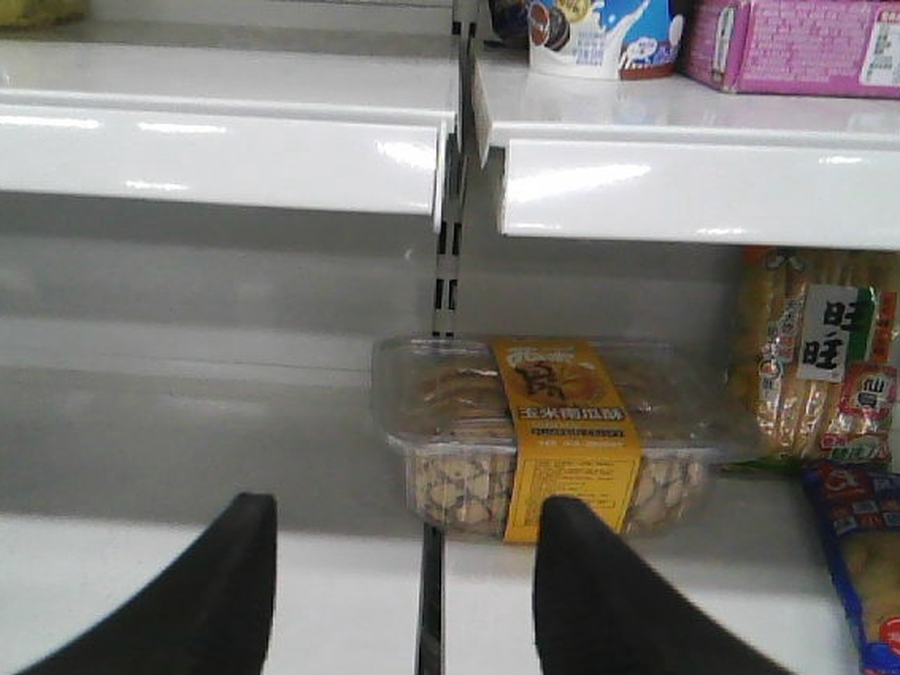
gripper tip distance to the snack box at 440,413: 38 centimeters
the yellow label at 578,443 distance from fingertips: 35 centimeters
